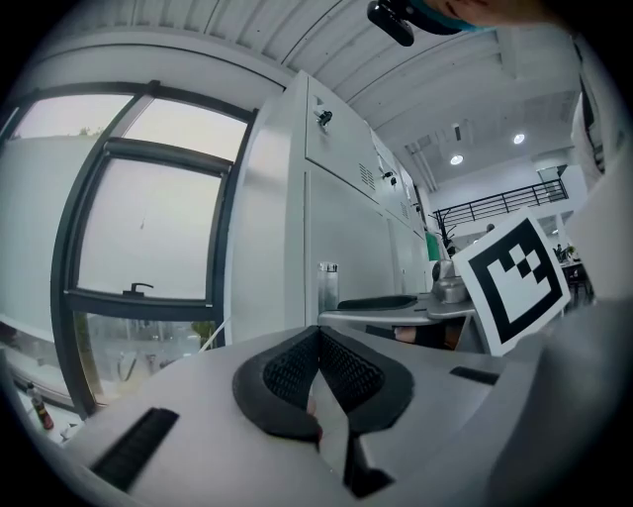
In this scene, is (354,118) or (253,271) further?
(354,118)

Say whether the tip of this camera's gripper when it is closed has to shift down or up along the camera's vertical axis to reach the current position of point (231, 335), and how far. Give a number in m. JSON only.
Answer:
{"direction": "down", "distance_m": 0.232}

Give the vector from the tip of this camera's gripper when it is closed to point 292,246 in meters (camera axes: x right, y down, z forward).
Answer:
(-0.040, -0.061, 0.076)

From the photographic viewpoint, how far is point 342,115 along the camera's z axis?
0.378 meters

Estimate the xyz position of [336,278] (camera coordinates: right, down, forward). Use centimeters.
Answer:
(2.9, 4.1, 22.3)

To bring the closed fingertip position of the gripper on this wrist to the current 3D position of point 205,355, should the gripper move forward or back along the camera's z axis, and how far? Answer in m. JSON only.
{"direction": "back", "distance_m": 0.055}

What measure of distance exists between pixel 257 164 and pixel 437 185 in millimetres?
7717

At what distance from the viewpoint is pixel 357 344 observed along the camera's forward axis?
78 millimetres

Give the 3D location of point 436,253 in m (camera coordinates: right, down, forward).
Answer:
(1.251, 0.021, 1.328)

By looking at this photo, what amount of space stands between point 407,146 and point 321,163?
5384 mm

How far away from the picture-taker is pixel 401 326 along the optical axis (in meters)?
0.089

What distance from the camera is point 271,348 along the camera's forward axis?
0.229ft

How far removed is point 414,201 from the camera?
0.732 metres

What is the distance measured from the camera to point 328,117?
257 mm

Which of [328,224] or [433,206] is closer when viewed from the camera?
[328,224]

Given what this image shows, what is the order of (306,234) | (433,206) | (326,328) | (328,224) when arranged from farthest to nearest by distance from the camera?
(433,206) > (328,224) > (306,234) > (326,328)

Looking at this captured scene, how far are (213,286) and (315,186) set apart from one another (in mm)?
742

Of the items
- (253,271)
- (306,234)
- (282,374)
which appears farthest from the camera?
(253,271)

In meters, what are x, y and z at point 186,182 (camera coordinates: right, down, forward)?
(-0.744, -0.394, 0.639)

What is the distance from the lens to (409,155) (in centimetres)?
391.6

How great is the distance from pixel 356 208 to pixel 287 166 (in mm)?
162

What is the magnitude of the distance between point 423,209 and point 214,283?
6.525m

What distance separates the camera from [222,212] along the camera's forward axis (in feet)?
2.431

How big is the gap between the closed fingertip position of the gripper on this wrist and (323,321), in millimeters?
26

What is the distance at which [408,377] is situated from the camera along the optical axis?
0.044m

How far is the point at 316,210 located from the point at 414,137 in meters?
1.887
